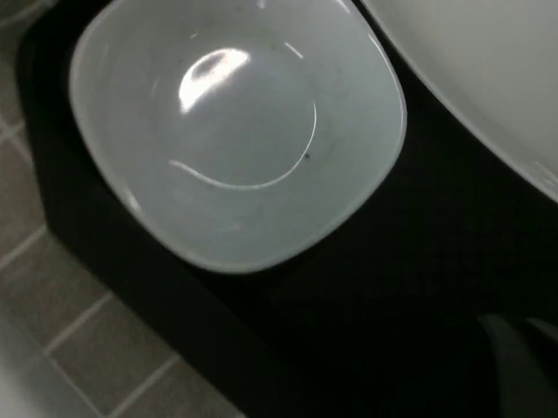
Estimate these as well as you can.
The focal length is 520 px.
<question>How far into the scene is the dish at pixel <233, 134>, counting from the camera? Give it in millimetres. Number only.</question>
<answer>242</answer>
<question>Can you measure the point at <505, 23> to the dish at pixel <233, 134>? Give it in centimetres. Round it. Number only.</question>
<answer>16</answer>
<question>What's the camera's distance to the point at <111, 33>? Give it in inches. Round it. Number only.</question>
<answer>9</answer>
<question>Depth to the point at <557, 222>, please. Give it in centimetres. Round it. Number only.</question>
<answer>26</answer>
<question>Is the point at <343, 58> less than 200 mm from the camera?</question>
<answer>No</answer>
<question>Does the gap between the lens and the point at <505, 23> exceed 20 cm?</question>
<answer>Yes</answer>
